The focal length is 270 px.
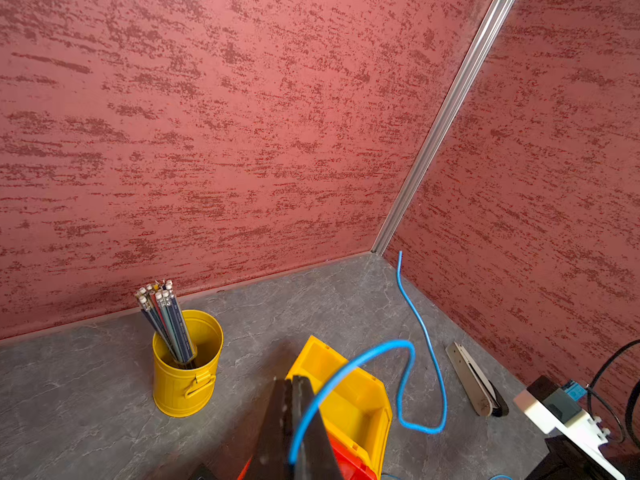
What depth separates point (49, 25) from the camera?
24.8 cm

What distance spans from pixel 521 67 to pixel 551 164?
226 millimetres

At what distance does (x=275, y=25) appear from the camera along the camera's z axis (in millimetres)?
388

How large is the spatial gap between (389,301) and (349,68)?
1.824 ft

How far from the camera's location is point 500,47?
70.8 centimetres

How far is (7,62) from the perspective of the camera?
24.3 centimetres

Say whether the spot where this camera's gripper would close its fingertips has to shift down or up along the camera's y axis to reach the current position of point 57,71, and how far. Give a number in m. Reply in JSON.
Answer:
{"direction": "up", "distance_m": 0.226}

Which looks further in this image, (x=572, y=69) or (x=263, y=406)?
(x=572, y=69)

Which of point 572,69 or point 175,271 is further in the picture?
point 572,69

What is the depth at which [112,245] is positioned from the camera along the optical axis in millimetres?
414

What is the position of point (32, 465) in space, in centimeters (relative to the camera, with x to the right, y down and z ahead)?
(-34.4, 25.2, 28.8)

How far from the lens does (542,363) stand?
727 mm

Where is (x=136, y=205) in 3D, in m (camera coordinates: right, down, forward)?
(-0.296, -0.052, 0.404)

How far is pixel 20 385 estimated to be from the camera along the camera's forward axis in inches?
13.24

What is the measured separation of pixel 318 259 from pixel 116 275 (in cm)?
53.1

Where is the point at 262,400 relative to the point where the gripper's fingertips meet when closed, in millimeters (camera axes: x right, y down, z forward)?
(-89, 203, 352)

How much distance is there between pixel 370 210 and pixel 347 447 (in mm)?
622

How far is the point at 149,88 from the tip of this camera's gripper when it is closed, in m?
0.397

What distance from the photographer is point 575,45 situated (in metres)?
0.620

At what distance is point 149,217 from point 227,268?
0.221 m

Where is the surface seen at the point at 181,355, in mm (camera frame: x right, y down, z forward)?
(-196, 151, 361)

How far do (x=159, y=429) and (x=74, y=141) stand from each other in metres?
0.383

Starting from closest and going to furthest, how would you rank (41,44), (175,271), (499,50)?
1. (41,44)
2. (175,271)
3. (499,50)

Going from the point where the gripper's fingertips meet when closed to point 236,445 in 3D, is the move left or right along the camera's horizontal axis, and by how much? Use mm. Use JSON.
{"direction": "left", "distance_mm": 113}

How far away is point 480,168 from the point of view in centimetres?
77.0

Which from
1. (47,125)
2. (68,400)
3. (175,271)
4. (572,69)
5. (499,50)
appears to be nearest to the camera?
(47,125)

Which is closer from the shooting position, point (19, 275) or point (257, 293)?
point (19, 275)
